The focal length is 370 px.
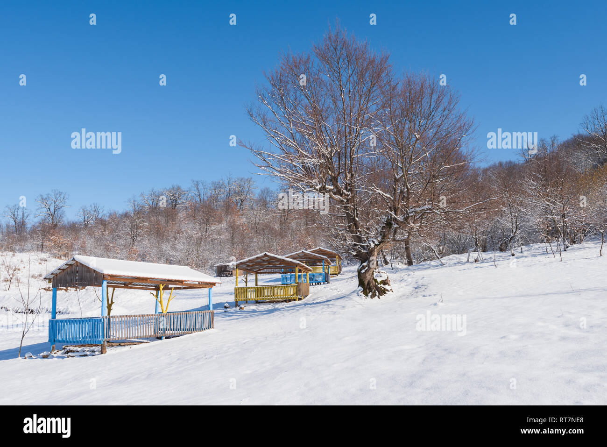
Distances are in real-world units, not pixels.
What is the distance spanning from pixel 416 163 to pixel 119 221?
66937 mm

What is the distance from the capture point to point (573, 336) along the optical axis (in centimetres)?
777

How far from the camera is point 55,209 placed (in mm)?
65688

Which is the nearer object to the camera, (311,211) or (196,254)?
(311,211)

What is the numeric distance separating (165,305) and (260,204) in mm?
48282

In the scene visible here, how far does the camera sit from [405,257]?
45.0m

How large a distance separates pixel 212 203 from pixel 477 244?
2245 inches

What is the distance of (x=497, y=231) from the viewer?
46.1 metres

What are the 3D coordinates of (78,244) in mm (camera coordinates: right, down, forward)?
(-34498, 3296, 57438)

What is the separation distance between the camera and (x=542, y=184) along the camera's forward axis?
91.1 feet

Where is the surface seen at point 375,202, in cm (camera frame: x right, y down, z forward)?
(435, -130, 2259)

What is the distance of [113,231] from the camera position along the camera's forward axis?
6931 centimetres

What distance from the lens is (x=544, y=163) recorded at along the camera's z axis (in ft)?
93.7

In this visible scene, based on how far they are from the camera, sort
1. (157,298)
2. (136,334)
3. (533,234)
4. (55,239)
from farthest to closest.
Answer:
1. (55,239)
2. (533,234)
3. (157,298)
4. (136,334)

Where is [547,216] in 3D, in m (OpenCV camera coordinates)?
(17.33, -0.53, 26.64)

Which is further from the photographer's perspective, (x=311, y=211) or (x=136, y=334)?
(x=311, y=211)

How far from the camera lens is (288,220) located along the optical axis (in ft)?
206

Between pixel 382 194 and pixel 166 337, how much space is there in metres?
11.8

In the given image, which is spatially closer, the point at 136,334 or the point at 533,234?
the point at 136,334

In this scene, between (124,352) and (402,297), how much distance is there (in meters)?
12.6

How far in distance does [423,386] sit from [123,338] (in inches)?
519

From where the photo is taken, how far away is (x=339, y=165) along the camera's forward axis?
61.2 feet
